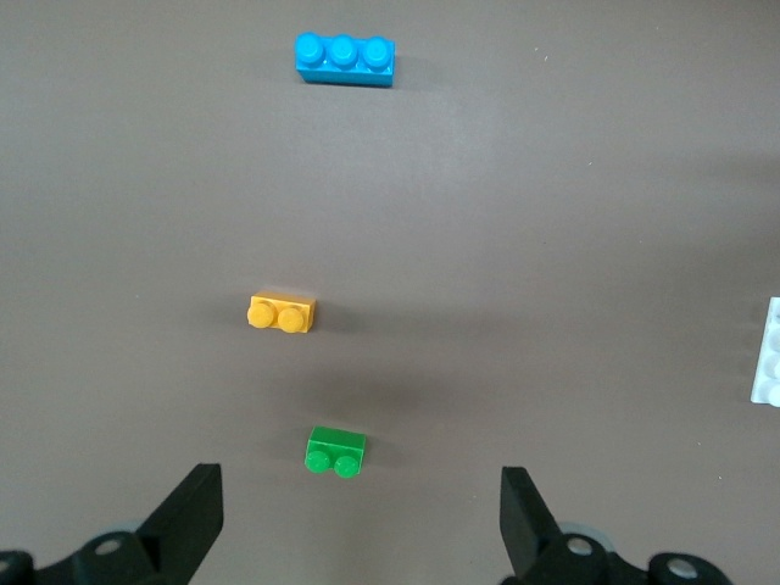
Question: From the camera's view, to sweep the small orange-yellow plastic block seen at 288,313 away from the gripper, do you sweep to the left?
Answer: yes

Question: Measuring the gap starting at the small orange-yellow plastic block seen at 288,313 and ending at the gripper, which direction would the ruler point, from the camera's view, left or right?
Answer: right

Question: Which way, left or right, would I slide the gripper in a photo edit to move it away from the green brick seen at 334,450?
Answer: right

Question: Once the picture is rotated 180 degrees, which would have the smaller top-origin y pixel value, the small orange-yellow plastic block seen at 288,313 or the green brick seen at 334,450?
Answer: the green brick

